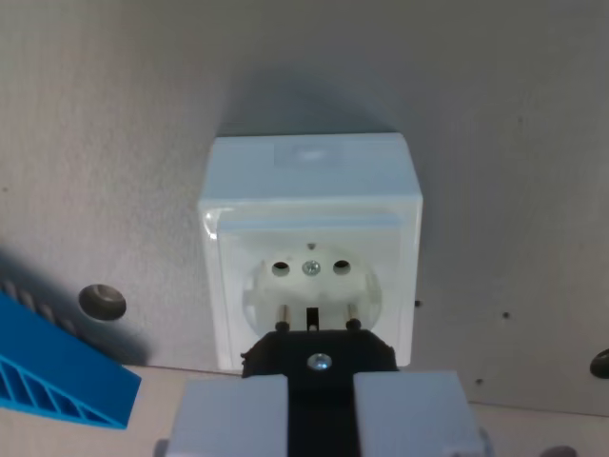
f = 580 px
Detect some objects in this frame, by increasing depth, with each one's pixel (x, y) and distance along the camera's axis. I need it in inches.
white power socket: [329, 225]; 6.1 in
blue plastic part: [46, 370]; 8.1 in

